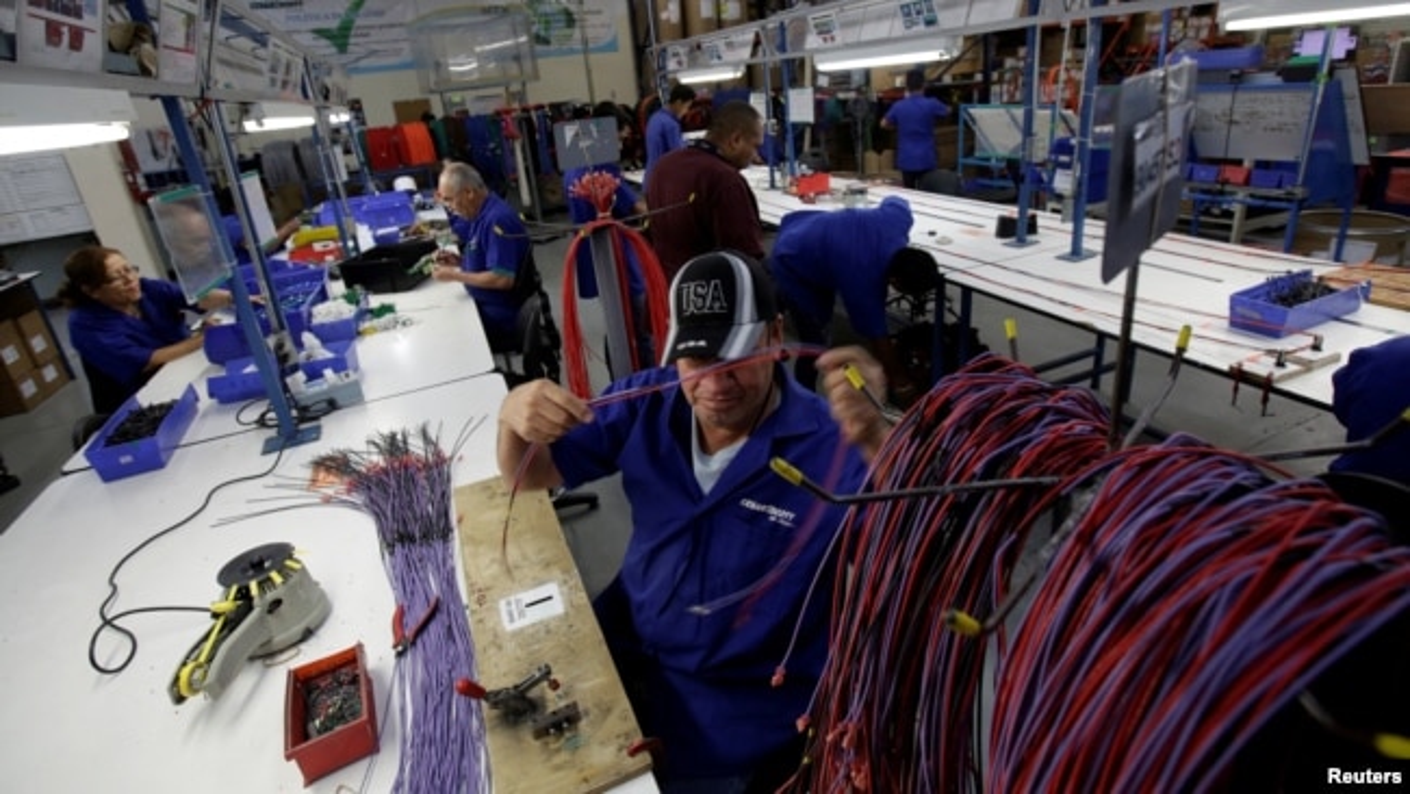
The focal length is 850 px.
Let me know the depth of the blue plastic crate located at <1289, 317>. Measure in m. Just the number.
2.06
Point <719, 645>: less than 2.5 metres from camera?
Yes
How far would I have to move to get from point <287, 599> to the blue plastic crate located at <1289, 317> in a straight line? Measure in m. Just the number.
2.27
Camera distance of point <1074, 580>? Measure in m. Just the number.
0.74
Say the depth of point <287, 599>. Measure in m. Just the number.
1.43
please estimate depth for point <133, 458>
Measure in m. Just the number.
2.06
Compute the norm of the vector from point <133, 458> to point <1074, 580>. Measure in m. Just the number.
2.16
